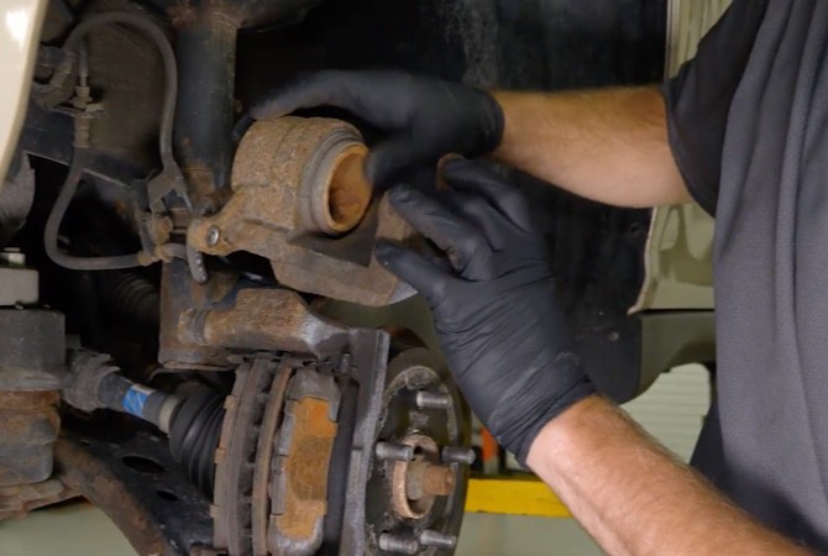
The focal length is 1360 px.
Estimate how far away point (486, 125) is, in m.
1.007
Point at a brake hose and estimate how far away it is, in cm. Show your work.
Pixel: (80, 153)
Edge pixels: (80, 269), (147, 20)
Size in the image = √((147 - 80)² + (269 - 20)²) = 258 px
Real size ≈ 17.5 cm
Distance = focal length · real size / size in the image = 1360 · 17.5 / 258 = 92.2 cm
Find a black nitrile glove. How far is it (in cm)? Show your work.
Pixel: (492, 302)
Edge pixels: (445, 168), (539, 430)
Size in the image = √((539 - 445)² + (430 - 168)²) = 278 px
Real size ≈ 18.2 cm
Distance = focal length · real size / size in the image = 1360 · 18.2 / 278 = 89.0 cm
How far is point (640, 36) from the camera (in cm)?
129.8
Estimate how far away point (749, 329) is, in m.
0.873
